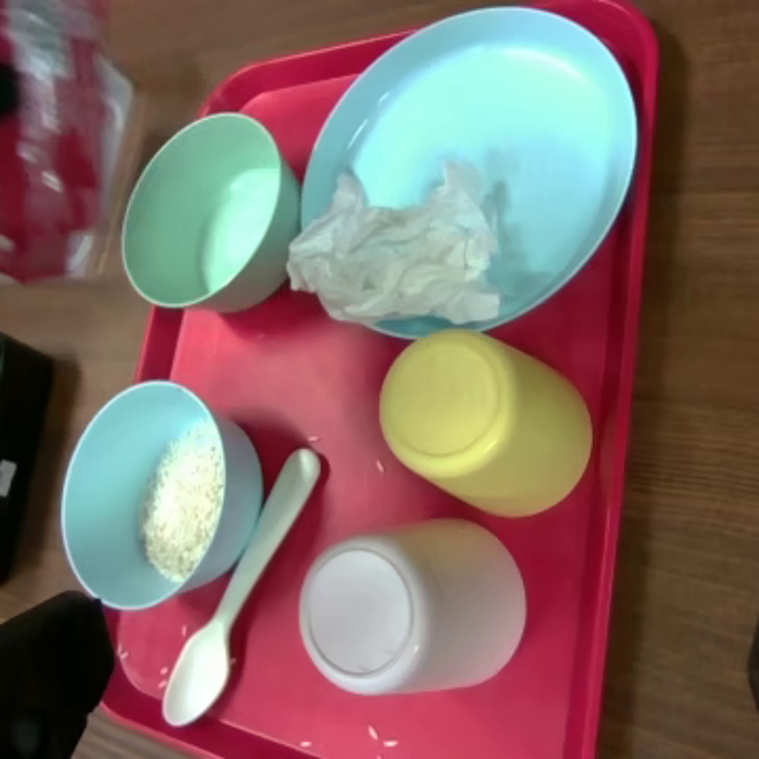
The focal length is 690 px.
Prompt: Which direction word would mislead someone about where the rice is relative to the yellow cup, left or right?
Response: Right.

Prompt: If this photo were flipped top-to-bottom, would the rice appear to the right or left of the yellow cup?
Response: Left.

Prompt: If a depth map placed the rice at the distance where the yellow cup really is, would the mapped distance for the rice be too low or too high?
Response: Too low.

